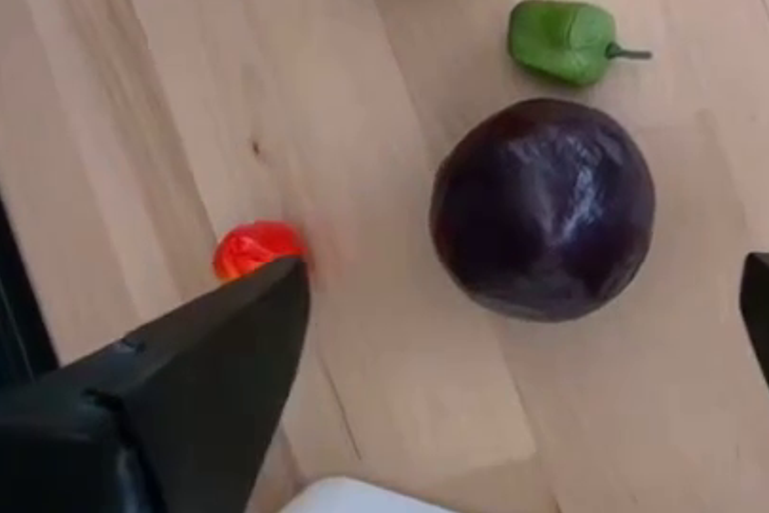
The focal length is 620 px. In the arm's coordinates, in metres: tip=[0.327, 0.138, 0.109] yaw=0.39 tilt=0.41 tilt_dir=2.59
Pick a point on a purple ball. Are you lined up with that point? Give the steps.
Purple ball: at (543, 208)
Going straight down, the gripper lands at: (558, 245)
Error right in the image ≈ -0.004 m
Error up in the image ≈ 0.009 m
Image right, in the arm's axes = (cos(yaw), sin(yaw)) = (cos(0.39), sin(0.39)) = (0.925, 0.380)
Image up, in the arm's axes = (-sin(yaw), cos(yaw)) = (-0.380, 0.925)
Move = error right × image right + error up × image up = -0.004 × (0.925, 0.380) + 0.009 × (-0.380, 0.925) = (-0.007, 0.007) m
Target = tip + move = (0.327, 0.138) + (-0.007, 0.007) = (0.320, 0.145) m
Length of the move = √((-0.007)² + 0.007²) = 0.010 m
Lined up (within 0.02 m)? 0.010 < 0.02, so yes
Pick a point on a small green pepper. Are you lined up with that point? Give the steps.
Small green pepper: at (566, 40)
Going straight down, the gripper lands at: (558, 245)
Error right in the image ≈ -0.001 m
Error up in the image ≈ 0.059 m
Image right, in the arm's axes = (cos(yaw), sin(yaw)) = (cos(0.39), sin(0.39)) = (0.925, 0.380)
Image up, in the arm's axes = (-sin(yaw), cos(yaw)) = (-0.380, 0.925)
Move = error right × image right + error up × image up = -0.001 × (0.925, 0.380) + 0.059 × (-0.380, 0.925) = (-0.023, 0.054) m
Target = tip + move = (0.327, 0.138) + (-0.023, 0.054) = (0.304, 0.192) m
Length of the move = √((-0.023)² + 0.054²) = 0.059 m
Lined up (within 0.02 m)? 0.059 ≥ 0.02, so no
